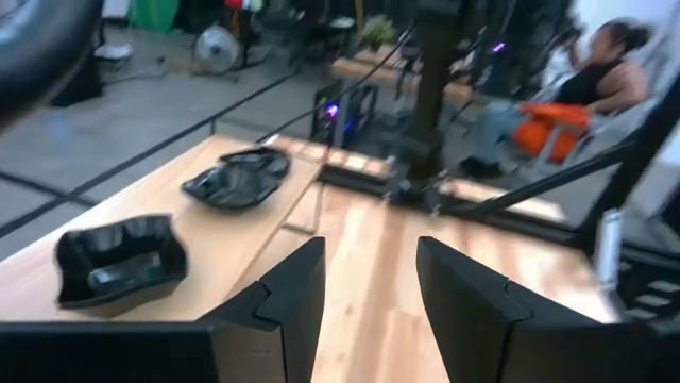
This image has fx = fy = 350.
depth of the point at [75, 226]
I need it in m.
Approx. 0.351m
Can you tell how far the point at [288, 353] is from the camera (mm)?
Approx. 63mm
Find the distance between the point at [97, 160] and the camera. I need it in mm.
Approx. 2156mm
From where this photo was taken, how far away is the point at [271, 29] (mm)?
Approx. 4307mm
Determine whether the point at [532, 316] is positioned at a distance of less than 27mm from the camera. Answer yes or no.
No
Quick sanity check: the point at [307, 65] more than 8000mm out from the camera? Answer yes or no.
No
